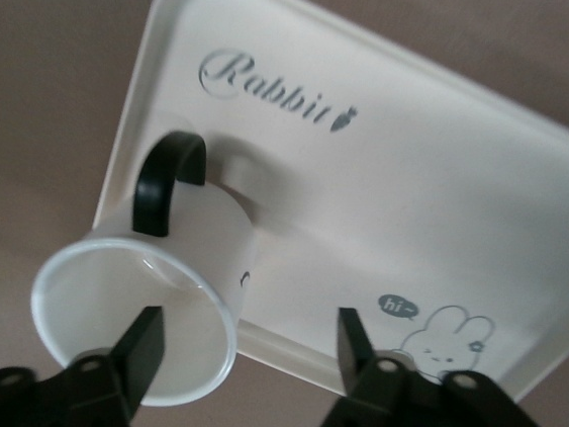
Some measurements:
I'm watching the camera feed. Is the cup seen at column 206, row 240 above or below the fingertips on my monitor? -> above
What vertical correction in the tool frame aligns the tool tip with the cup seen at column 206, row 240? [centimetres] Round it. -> 4 cm up
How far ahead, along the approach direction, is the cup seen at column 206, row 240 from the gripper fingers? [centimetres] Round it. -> about 2 cm
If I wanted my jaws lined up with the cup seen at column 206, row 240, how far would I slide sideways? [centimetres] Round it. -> 2 cm to the left
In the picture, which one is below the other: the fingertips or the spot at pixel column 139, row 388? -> the spot at pixel column 139, row 388
